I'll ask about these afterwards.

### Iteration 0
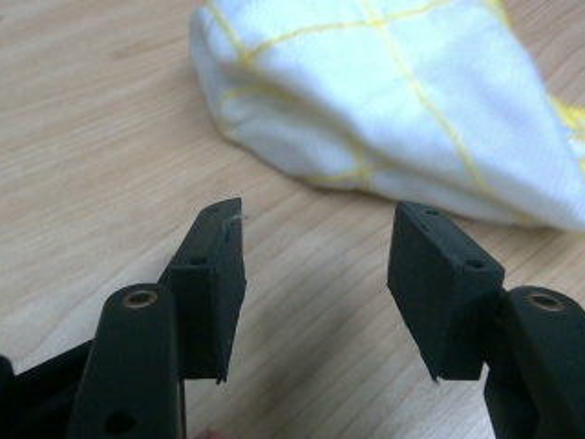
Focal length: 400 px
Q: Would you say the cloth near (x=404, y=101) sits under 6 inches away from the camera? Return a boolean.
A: True
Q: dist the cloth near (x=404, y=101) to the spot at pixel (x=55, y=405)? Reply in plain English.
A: My estimate is 4 inches.
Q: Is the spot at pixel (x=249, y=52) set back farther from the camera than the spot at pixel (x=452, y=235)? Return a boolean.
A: True

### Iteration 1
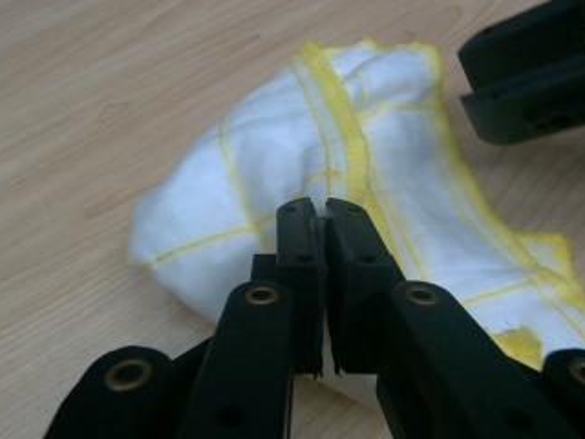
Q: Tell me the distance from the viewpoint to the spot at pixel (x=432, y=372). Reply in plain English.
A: 2 inches or so.
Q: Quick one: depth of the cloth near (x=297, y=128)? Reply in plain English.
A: About 5 inches from the camera.

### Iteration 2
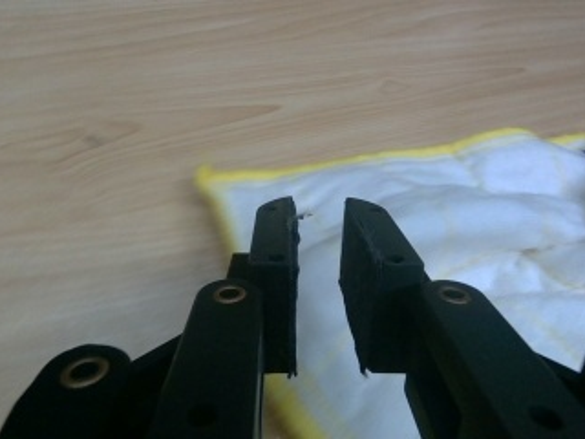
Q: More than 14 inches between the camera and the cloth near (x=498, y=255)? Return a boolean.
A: False

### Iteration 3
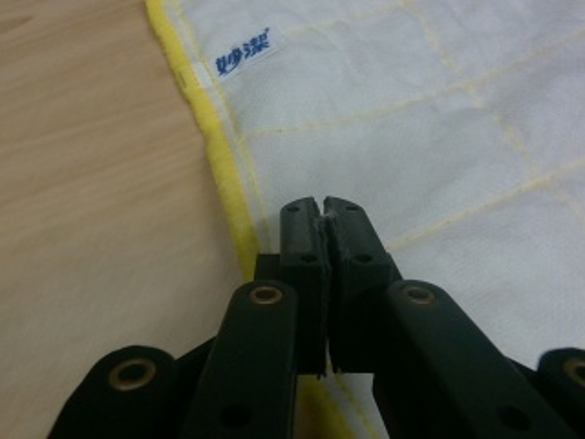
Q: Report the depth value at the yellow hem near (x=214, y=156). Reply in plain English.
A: Its depth is about 5 inches.
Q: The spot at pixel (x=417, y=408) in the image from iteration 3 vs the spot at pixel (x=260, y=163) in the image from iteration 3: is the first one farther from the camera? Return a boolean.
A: False
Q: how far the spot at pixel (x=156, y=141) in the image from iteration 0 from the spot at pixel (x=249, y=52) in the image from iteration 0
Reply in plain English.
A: It's about 2 inches.
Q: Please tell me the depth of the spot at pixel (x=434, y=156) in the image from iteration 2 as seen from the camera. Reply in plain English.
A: 8 inches or so.
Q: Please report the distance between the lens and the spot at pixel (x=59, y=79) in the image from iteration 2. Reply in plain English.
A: 8 inches.
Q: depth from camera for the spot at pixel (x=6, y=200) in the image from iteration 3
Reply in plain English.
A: Estimated at 5 inches.
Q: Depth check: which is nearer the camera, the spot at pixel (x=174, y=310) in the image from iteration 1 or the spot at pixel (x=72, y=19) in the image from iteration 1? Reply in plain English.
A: That would be the spot at pixel (x=174, y=310) in the image from iteration 1.
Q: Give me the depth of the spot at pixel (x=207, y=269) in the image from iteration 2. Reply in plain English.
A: Maybe 6 inches.
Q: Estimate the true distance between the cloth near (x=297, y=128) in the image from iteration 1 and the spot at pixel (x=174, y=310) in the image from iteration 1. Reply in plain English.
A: roughly 3 inches
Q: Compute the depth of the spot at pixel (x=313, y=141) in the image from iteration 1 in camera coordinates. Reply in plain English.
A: It's roughly 5 inches from the lens.
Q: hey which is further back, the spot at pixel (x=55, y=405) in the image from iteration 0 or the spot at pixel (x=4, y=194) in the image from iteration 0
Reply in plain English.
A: My answer is the spot at pixel (x=4, y=194) in the image from iteration 0.
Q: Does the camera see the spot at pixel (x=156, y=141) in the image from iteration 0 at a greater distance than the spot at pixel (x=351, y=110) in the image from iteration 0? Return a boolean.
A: True
